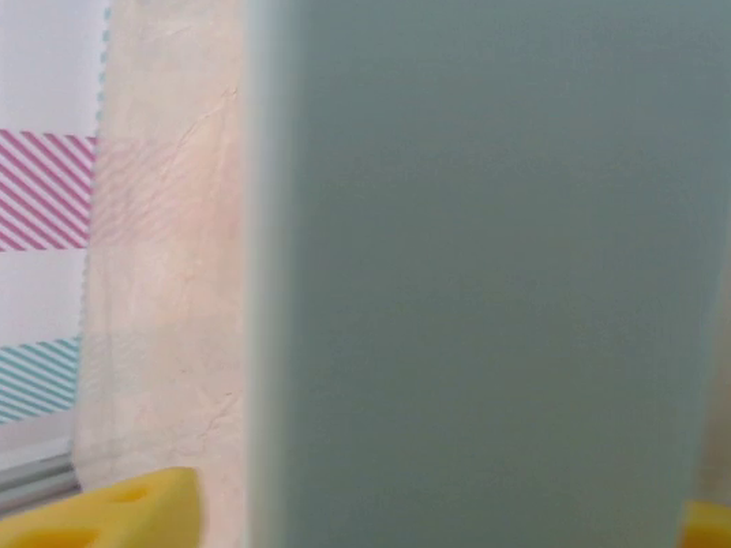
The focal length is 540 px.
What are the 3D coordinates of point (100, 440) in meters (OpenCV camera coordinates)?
(-0.194, 0.123, 0.386)

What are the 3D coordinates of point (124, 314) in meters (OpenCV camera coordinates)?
(-0.143, 0.024, 0.316)

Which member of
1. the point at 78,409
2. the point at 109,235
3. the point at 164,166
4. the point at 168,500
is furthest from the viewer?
the point at 78,409

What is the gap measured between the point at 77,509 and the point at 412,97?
0.231ft

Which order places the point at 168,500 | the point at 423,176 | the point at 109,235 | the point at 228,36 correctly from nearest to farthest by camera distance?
the point at 423,176
the point at 168,500
the point at 228,36
the point at 109,235

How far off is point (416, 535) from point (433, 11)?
5.0 cm

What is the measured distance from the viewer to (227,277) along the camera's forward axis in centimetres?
21.8

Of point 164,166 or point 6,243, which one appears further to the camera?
point 6,243

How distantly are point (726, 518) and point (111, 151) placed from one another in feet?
1.060

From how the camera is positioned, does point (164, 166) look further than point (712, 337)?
Yes

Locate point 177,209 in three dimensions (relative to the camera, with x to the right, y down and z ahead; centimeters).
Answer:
(-8.6, -3.0, 24.7)

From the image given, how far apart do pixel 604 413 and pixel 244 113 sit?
0.577 feet

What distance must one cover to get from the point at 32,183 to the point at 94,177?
51mm

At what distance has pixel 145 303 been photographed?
0.290 meters

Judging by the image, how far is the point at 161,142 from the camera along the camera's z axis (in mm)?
254

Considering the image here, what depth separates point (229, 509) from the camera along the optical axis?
238 millimetres

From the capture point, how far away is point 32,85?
0.317m

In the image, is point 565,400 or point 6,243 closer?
point 565,400

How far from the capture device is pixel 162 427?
28.9 cm

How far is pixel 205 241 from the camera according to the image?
9.06 inches

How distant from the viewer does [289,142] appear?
0.051m

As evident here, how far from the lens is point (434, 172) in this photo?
0.165ft

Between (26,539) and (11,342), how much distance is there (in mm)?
402
